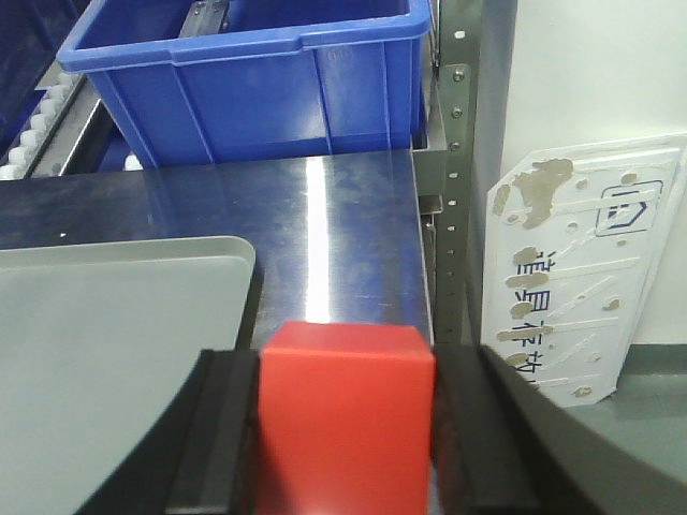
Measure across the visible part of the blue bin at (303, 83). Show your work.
True span: about 31.3 cm
Edge pixels: (93, 83), (419, 83)
Span in pixels = 419 - 93 = 326 px
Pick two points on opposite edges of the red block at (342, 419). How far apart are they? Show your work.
True span: about 3.2 cm
Edge pixels: (258, 418), (429, 421)
Span in pixels = sqrt((429 - 258)^2 + (421 - 418)^2) = 171 px
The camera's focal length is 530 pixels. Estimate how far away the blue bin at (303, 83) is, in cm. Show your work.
Distance = focal length * true span / span in pixels = 530 * 31.3 / 326 = 50.9 cm
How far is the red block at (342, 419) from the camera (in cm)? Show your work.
Distance = focal length * true span / span in pixels = 530 * 3.2 / 171 = 9.9 cm
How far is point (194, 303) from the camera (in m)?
0.427
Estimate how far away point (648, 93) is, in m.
0.751
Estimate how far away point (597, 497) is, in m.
0.064
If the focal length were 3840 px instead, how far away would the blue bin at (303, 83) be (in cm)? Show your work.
Distance = focal length * true span / span in pixels = 3840 * 31.3 / 326 = 368.7 cm
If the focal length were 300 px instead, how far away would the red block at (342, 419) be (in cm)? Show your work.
Distance = focal length * true span / span in pixels = 300 * 3.2 / 171 = 5.6 cm
